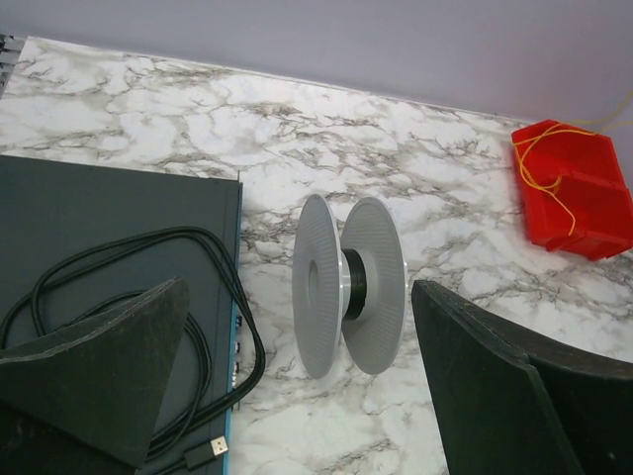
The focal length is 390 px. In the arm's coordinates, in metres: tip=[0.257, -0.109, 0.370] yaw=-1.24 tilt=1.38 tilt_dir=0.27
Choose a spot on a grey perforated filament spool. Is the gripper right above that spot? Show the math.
Grey perforated filament spool: pixel (350, 287)
Where the gripper would land: (237, 392)
Offset right in the picture ~ 0.099 m
Offset up in the picture ~ 0.095 m
Picture right, in the arm's axes = (cos(yaw), sin(yaw)) = (cos(-1.24), sin(-1.24)) = (0.325, -0.946)
Picture up, in the arm's axes = (-sin(yaw), cos(yaw)) = (0.946, 0.325)
Move = offset right * picture right + offset up * picture up = 0.099 * (0.325, -0.946) + 0.095 * (0.946, 0.325) = (0.122, -0.063) m
Goal = tip + move = (0.257, -0.109) + (0.122, -0.063) = (0.379, -0.172) m
Length of the move = sqrt(0.122**2 + (-0.063)**2) = 0.137 m
Lined up (within 0.02 m)? 0.137 >= 0.02, so no
